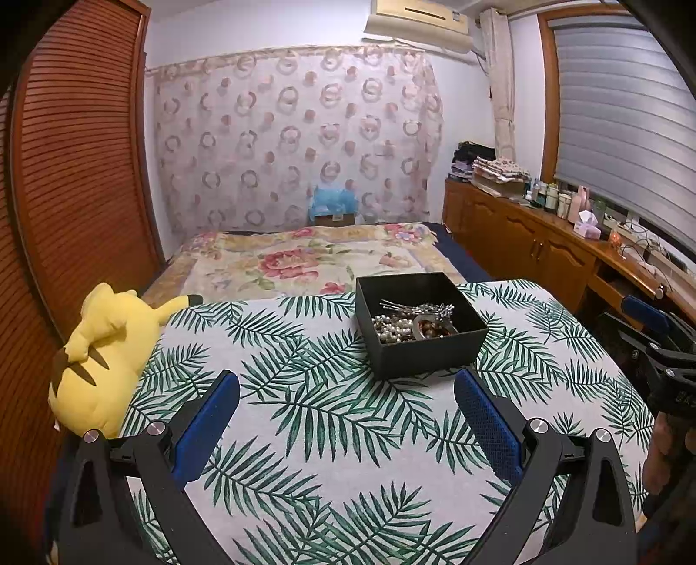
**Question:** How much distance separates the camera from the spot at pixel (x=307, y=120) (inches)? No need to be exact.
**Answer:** Roughly 66 inches.

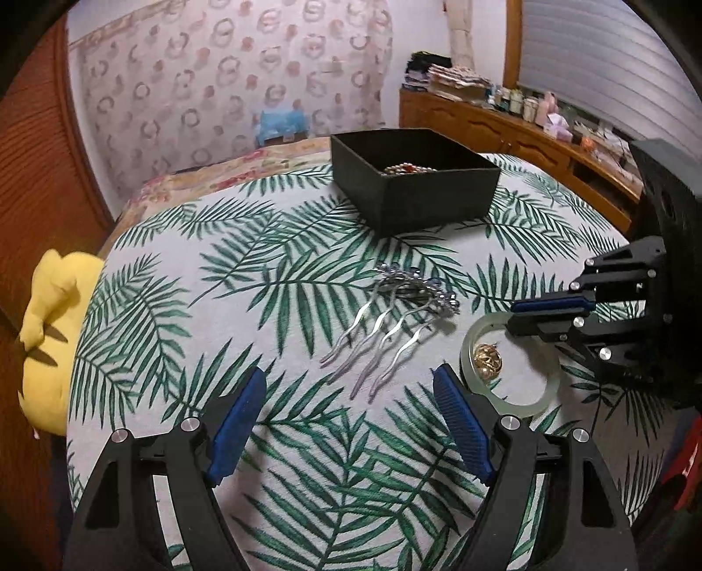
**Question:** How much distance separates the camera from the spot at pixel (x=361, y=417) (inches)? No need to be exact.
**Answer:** Roughly 5 inches.

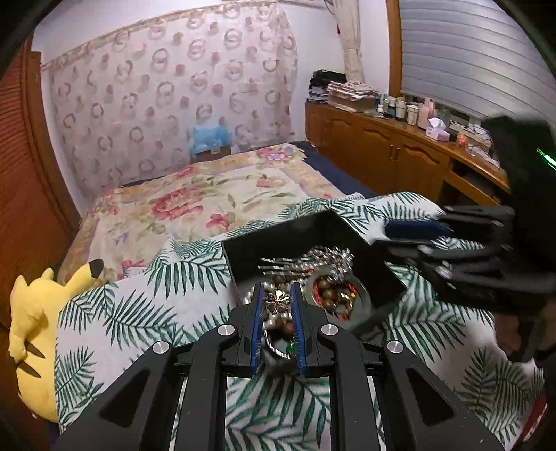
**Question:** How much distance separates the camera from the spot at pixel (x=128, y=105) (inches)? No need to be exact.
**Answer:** Roughly 47 inches.

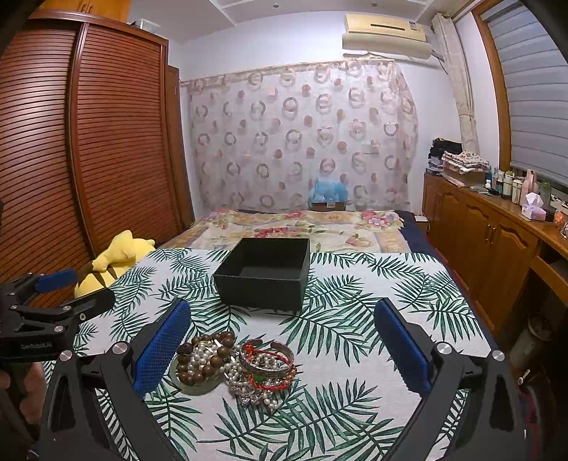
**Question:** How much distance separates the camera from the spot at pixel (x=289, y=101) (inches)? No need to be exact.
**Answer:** Roughly 75 inches.

